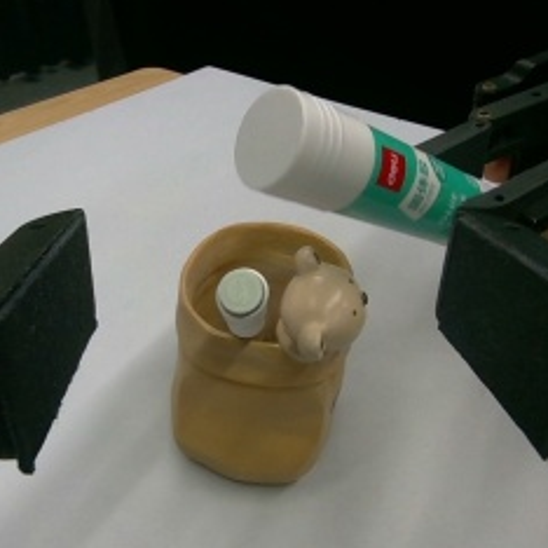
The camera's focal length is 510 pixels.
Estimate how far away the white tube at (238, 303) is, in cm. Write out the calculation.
Real size ≈ 1.2 cm
Opposite edges: (216, 303), (268, 303)
Size in pixels = 268 - 216 = 52 px
Depth = focal length * real size / size in pixels = 510 * 1.2 / 52 = 11.8 cm
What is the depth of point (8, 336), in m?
0.074
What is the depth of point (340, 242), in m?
0.353
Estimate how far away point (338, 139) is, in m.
0.123
